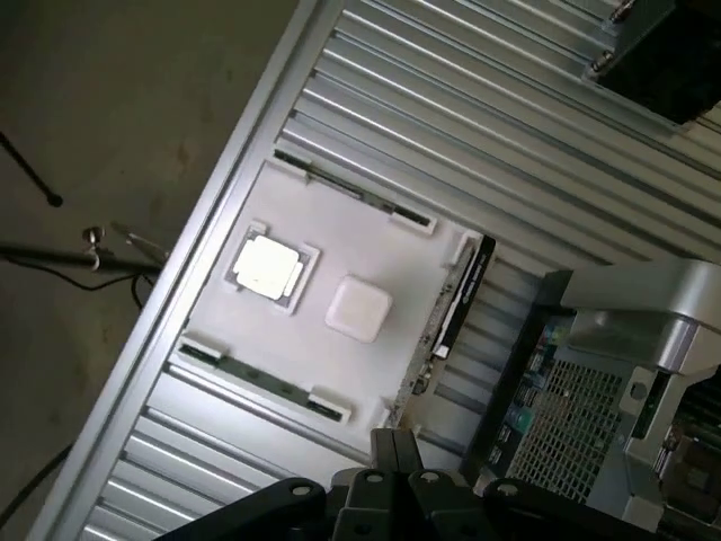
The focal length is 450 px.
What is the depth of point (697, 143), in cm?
39.5
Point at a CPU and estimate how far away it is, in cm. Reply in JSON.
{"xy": [269, 266], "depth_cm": 35.5}
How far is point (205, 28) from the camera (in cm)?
127.3
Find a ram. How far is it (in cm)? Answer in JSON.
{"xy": [455, 296], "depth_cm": 29.9}
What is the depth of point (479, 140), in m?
0.388
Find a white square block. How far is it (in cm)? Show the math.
Position in the image: (357, 308)
Edge pixels: (346, 335), (370, 284)
Size in pixels = sqrt((370 - 346)^2 + (335 - 284)^2) = 56 px
Physical size ≈ 2.9 cm
Distance = focal length * physical size / size in pixels = 450 * 2.9 / 56 = 23.3 cm
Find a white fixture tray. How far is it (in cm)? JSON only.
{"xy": [361, 241], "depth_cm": 37.2}
